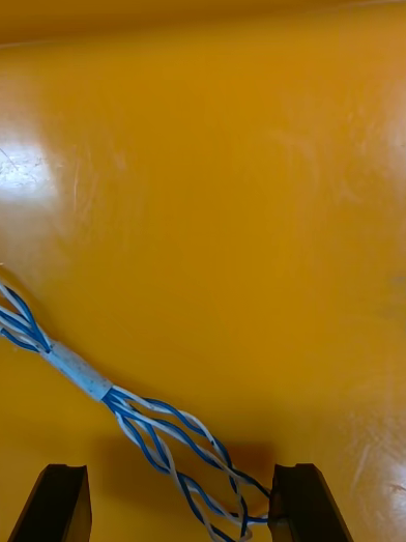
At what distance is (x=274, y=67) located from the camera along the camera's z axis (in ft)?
0.302

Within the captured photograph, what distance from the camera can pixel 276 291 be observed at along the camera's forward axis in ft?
0.336

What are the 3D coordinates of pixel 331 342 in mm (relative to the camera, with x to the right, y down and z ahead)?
(33, 18, 105)

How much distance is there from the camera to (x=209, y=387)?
10.8cm

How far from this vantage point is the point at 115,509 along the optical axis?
117mm

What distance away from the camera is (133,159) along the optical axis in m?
0.096

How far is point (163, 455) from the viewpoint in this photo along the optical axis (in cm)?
11.2

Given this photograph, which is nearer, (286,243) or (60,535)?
(60,535)

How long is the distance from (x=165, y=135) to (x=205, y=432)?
0.078 m

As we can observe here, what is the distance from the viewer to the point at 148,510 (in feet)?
0.384

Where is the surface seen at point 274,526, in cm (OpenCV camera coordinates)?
(1.7, 6.1, 9.7)

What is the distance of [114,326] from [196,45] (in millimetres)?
69

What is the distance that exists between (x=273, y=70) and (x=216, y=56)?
0.043 feet

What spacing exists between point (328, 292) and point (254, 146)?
0.130 feet

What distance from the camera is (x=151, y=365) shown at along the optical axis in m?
0.107

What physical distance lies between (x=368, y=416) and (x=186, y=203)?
73mm

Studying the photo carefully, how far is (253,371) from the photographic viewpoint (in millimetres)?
107

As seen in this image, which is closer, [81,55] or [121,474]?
[81,55]

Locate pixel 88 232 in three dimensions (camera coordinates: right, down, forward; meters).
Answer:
(-0.028, -0.009, 0.100)

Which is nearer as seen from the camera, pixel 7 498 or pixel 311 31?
pixel 311 31
